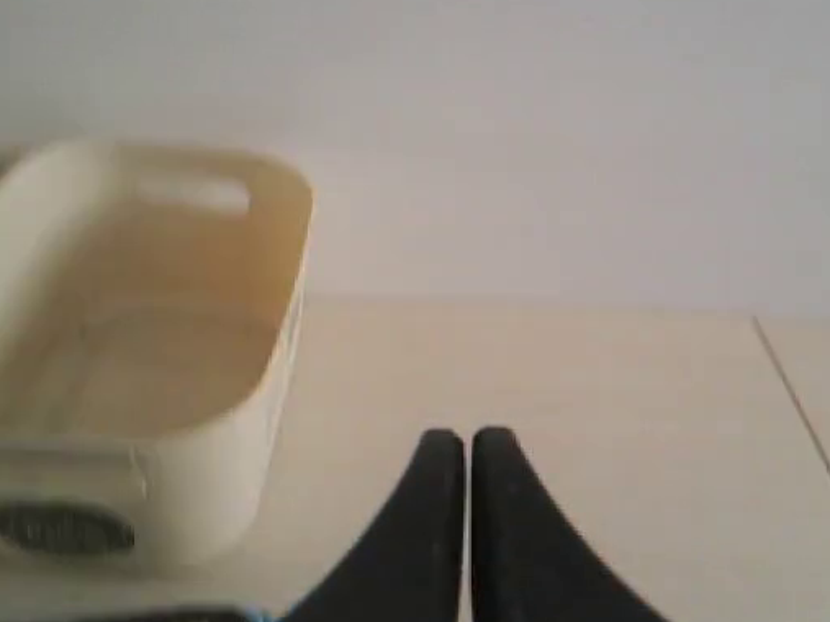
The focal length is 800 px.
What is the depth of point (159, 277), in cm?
59.2
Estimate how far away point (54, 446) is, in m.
0.350
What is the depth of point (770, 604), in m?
0.482
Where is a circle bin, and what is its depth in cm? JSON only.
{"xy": [130, 274], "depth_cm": 58.6}
